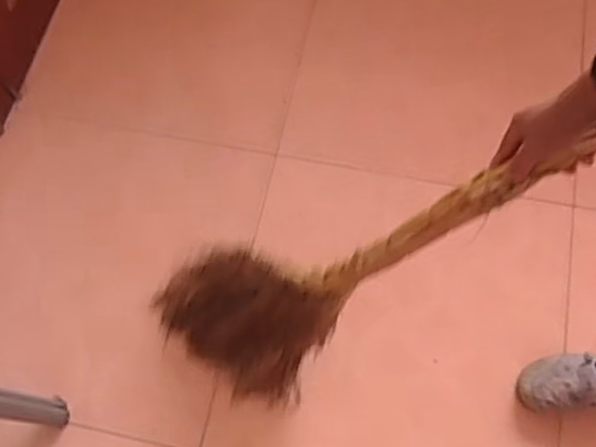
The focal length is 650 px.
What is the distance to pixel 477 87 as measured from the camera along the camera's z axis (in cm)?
161.7

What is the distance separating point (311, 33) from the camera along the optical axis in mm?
1510

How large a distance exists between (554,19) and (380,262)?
102.4 cm

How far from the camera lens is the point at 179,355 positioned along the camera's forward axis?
1161mm

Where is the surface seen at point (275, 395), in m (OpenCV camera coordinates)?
(-0.039, 0.297, 1.128)

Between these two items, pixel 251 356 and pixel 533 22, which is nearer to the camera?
pixel 251 356

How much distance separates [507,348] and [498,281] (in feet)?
0.40

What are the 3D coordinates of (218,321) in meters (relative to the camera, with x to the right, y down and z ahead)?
(-0.135, 0.167, 1.116)

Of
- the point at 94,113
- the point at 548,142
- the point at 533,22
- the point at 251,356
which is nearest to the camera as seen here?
the point at 548,142

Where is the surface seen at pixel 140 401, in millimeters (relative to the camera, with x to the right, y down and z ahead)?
(-278, 314, 1147)

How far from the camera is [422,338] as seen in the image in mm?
1165

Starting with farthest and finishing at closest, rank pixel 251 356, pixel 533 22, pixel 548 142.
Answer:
pixel 533 22
pixel 251 356
pixel 548 142

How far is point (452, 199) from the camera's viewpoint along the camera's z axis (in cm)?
77.1

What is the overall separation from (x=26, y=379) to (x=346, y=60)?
3.207 ft

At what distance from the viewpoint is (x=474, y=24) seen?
62.57 inches

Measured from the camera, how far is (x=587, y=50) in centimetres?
156.7

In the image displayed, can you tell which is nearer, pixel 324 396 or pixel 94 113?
pixel 324 396

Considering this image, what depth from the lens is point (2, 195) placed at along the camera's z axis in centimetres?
132.5

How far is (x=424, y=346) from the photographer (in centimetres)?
116.2

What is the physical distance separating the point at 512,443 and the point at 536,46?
959 mm

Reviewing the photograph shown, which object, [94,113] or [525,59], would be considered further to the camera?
[525,59]

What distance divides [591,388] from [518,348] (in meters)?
0.15

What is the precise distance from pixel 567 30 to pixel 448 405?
0.97m
